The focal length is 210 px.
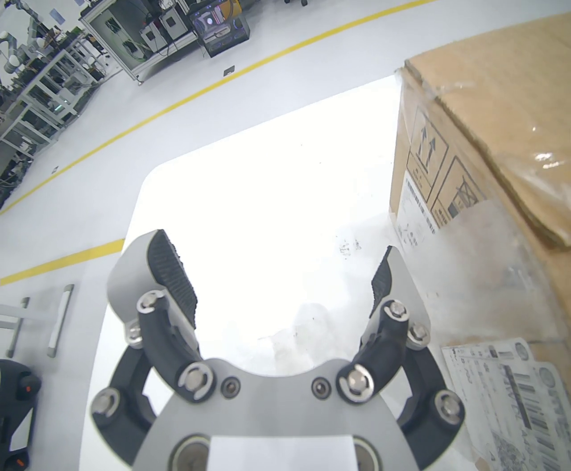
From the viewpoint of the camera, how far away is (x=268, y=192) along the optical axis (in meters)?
0.32

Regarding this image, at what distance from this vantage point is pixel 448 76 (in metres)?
0.09

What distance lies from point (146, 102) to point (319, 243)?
2.91 metres

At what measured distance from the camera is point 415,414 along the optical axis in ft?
0.21

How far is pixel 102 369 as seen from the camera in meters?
0.30

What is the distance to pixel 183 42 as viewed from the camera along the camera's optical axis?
2286mm

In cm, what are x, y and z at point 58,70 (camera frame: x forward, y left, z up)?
(311.8, 366.5, 279.5)

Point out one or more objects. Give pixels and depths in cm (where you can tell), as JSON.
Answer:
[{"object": "cardboard box", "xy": [482, 155], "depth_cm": 7.3}, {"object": "white shipping label", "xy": [504, 378]}]

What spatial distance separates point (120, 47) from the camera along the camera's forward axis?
2.32 meters

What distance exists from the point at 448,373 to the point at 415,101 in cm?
19.9

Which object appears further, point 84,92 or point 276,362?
point 84,92

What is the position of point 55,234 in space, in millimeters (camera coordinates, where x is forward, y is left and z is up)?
(1817, 2027, 23)

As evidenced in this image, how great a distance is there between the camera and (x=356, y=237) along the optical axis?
0.812 ft

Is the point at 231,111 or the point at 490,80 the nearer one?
the point at 490,80

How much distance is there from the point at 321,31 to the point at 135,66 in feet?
7.68

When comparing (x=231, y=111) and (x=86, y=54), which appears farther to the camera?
(x=86, y=54)

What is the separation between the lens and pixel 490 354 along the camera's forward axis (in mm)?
94

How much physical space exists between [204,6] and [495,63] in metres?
2.83
